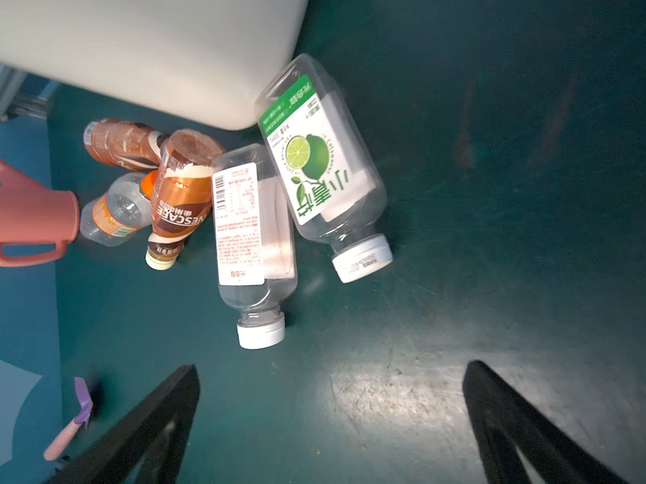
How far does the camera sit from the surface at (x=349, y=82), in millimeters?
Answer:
218 millimeters.
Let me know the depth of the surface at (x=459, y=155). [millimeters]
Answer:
179 millimeters.
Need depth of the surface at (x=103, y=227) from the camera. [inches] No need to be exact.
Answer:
13 inches.
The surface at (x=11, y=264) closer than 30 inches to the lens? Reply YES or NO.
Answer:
YES.
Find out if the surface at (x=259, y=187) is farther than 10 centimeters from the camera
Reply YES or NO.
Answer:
YES.
